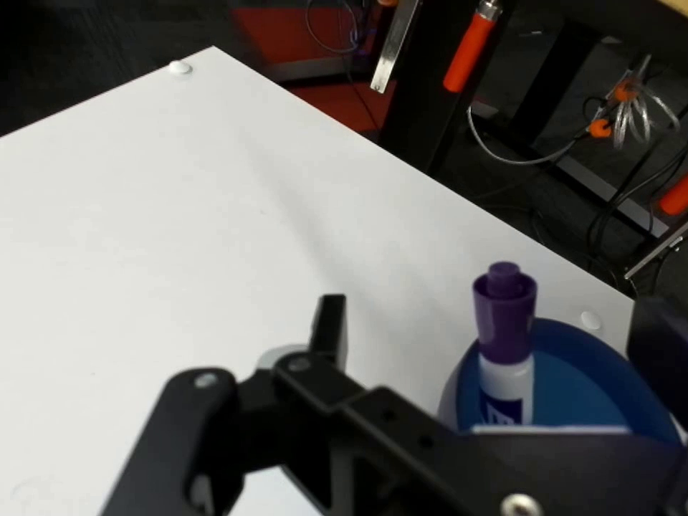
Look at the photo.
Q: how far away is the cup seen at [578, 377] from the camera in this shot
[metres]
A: 0.179 metres
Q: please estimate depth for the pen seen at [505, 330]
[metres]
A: 0.143 metres
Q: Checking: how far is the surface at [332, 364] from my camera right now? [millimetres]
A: 119 millimetres
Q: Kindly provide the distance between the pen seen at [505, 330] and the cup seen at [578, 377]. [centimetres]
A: 5.7 centimetres
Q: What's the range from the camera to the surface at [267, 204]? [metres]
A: 0.292 metres
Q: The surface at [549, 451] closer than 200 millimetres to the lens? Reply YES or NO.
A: YES
